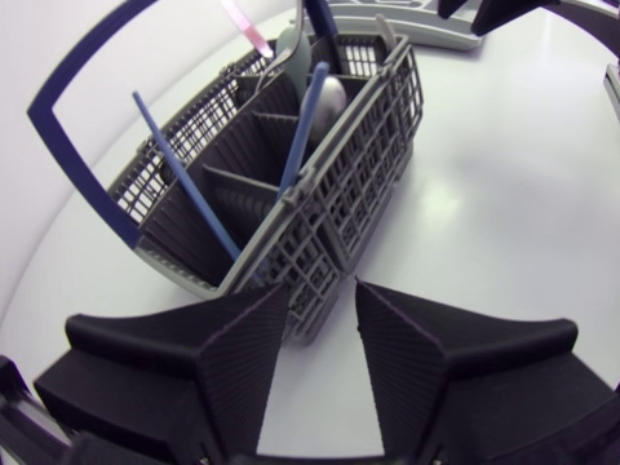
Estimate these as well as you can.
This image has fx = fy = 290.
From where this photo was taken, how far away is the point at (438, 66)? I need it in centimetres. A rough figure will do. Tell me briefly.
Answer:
Approximately 34 centimeters.
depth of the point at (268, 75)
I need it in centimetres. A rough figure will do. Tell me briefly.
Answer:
Close to 18 centimeters.
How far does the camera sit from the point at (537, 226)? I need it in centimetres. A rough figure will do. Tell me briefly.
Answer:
19 centimeters, roughly.
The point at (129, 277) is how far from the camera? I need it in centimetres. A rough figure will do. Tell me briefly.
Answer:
Its depth is about 29 centimeters.
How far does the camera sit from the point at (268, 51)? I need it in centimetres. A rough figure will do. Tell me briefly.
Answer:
I'd estimate 24 centimeters.
